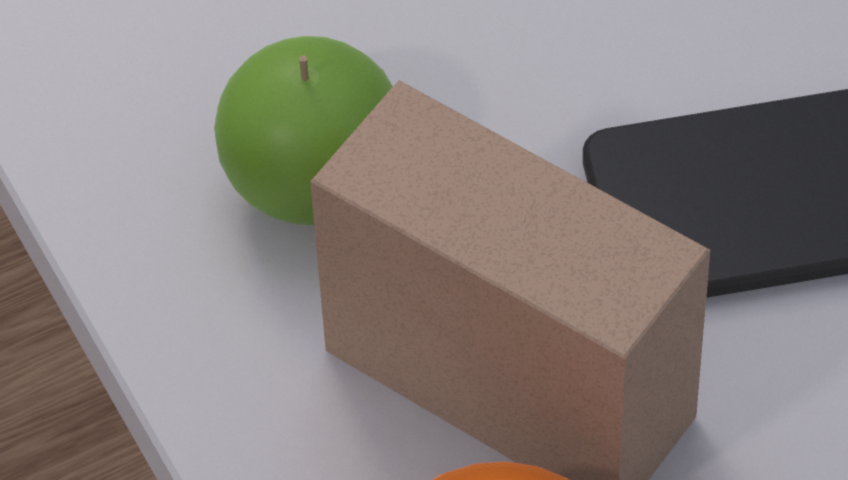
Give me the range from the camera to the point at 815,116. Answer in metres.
1.124m.
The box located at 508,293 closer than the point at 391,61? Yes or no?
Yes.
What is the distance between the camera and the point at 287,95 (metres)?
1.074m.
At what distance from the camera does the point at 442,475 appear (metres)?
0.987m.
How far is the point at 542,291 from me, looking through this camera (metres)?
0.982m.
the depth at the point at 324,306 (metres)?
1.062m.
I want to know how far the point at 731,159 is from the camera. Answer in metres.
1.115m.
